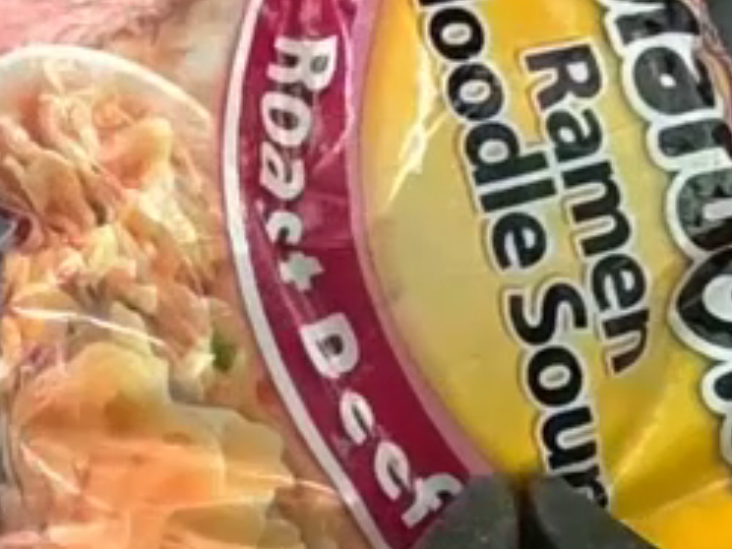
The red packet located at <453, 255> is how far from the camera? ~10.6 cm
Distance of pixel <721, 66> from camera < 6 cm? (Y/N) N
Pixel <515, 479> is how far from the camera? ~10.1 cm
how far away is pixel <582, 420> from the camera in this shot ~10.3 cm
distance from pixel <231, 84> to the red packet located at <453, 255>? ~3.3 cm
